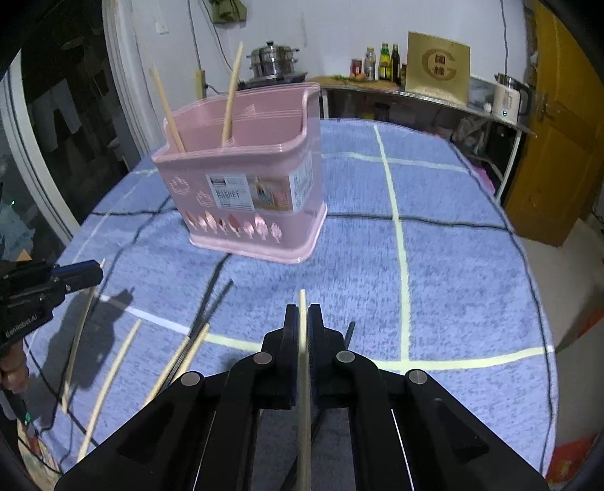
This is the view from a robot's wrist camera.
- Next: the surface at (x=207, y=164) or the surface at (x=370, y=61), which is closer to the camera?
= surface at (x=207, y=164)
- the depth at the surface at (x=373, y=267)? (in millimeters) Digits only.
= 197
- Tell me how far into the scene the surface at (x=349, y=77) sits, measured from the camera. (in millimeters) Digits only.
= 879
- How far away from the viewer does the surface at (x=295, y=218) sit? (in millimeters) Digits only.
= 184
